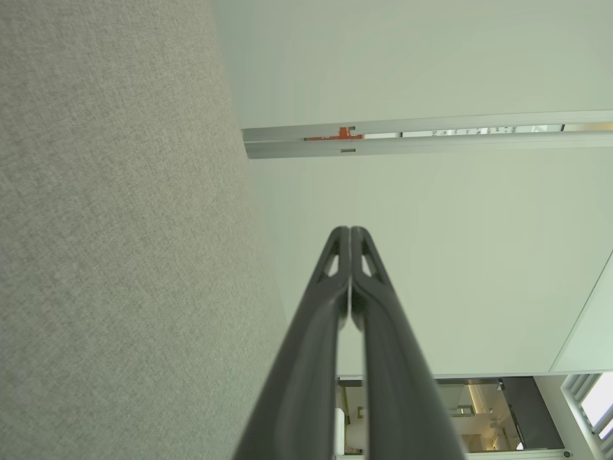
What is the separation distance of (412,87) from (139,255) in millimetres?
611

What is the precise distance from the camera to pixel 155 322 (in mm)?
226

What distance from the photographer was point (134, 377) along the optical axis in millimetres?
207

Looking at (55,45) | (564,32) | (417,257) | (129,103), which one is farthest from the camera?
(417,257)

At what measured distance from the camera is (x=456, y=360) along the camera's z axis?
1134mm

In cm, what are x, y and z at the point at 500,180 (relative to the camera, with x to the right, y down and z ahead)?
(47.6, -12.2, 70.6)

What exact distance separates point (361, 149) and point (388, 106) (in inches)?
4.45

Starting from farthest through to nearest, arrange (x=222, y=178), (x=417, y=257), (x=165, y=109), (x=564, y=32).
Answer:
(x=417, y=257), (x=564, y=32), (x=222, y=178), (x=165, y=109)

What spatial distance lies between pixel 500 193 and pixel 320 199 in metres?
0.459

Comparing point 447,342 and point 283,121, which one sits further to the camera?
point 447,342

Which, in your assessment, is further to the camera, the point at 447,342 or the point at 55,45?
the point at 447,342

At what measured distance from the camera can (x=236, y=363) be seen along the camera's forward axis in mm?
347

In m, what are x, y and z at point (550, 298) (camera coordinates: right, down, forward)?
(0.773, 0.218, 0.898)

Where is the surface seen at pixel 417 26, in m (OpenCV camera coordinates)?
(0.211, -0.391, 0.552)

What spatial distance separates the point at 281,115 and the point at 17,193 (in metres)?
0.610

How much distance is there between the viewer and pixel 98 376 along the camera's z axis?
18.2cm

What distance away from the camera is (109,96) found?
18.8 cm

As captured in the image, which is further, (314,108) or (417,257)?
(417,257)

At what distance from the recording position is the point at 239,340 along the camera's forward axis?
1.160 feet

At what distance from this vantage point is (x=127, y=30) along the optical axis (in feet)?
0.659

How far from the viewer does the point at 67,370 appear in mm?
165

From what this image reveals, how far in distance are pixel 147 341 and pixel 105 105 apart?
0.150m

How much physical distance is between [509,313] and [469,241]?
35.8 centimetres
